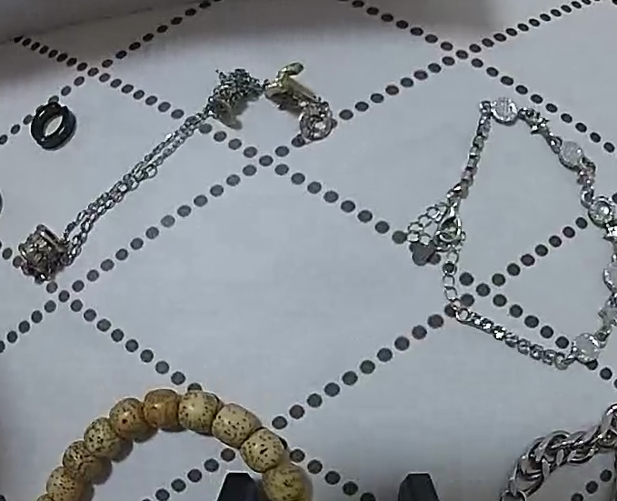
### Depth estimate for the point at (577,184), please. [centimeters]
13.8

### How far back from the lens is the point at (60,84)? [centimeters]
15.5

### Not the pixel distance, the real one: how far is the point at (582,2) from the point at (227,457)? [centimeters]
17.2

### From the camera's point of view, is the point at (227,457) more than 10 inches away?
nope

